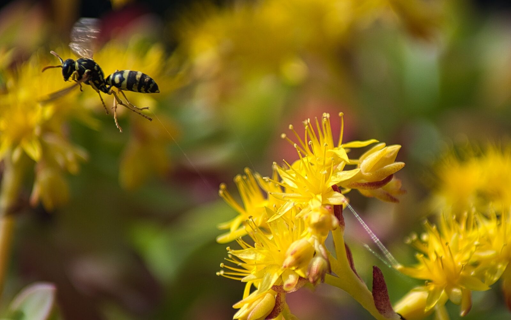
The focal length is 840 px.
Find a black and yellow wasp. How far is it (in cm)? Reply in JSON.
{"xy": [95, 72], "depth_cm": 7.8}
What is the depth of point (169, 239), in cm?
10.8
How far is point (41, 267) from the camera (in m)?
0.102
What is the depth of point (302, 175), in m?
0.075
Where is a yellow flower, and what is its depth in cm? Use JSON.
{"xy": [324, 144], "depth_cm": 7.5}
